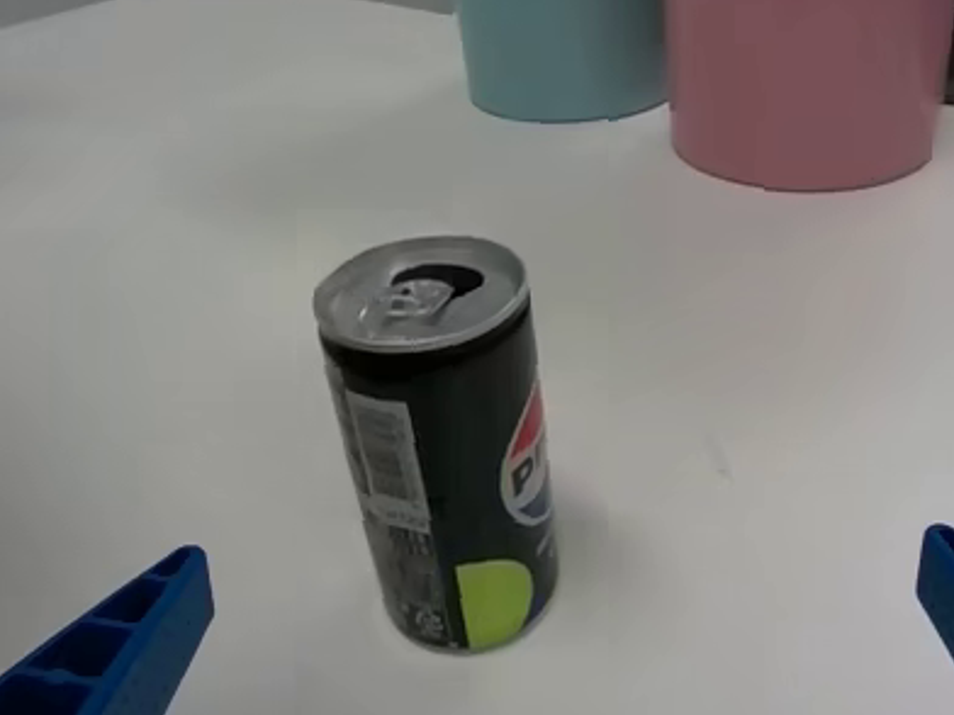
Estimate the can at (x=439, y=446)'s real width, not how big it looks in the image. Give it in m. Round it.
I'd put it at 0.05 m.

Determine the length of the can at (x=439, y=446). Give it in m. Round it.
around 0.11 m

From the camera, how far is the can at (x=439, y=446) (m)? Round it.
Roughly 0.23 m from the viewpoint.

